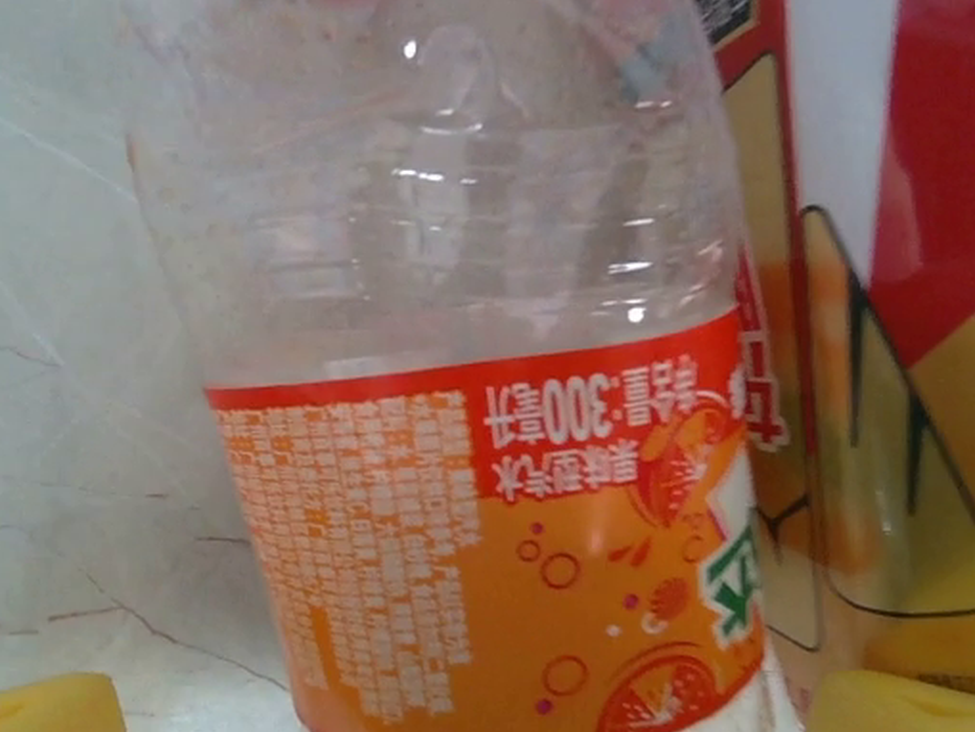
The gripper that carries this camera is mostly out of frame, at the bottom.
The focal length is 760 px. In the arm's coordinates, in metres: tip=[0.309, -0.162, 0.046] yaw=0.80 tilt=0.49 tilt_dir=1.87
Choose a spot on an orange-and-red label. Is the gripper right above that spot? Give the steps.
Orange-and-red label: at (489, 541)
Spot straight below the gripper: (464, 712)
Offset right in the picture ≈ -0.004 m
Offset up in the picture ≈ 0.026 m
Picture right, in the arm's axes = (cos(yaw), sin(yaw)) = (cos(0.80), sin(0.80)) = (0.697, 0.717)
Picture up, in the arm's axes = (-sin(yaw), cos(yaw)) = (-0.717, 0.697)
Move = offset right · picture right + offset up · picture up = -0.004 · (0.697, 0.717) + 0.026 · (-0.717, 0.697) = (-0.021, 0.015) m
New position = tip + move = (0.309, -0.162) + (-0.021, 0.015) = (0.288, -0.147) m
Distance to move = √((-0.021)² + 0.015²) = 0.026 m
Lined up (within 0.02 m)? 0.026 ≥ 0.02, so no
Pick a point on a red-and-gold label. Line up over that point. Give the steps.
Red-and-gold label: at (929, 349)
Spot straight below the gripper: (464, 712)
Offset right in the picture ≈ 0.038 m
Offset up in the picture ≈ 0.043 m
Picture right, in the arm's axes = (cos(yaw), sin(yaw)) = (cos(0.80), sin(0.80)) = (0.697, 0.717)
Picture up, in the arm's axes = (-sin(yaw), cos(yaw)) = (-0.717, 0.697)
Move = offset right · picture right + offset up · picture up = 0.038 · (0.697, 0.717) + 0.043 · (-0.717, 0.697) = (-0.004, 0.057) m
New position = tip + move = (0.309, -0.162) + (-0.004, 0.057) = (0.305, -0.105) m
Distance to move = √((-0.004)² + 0.057²) = 0.057 m
Lined up to begin with (within 0.02 m)? 0.057 ≥ 0.02, so no
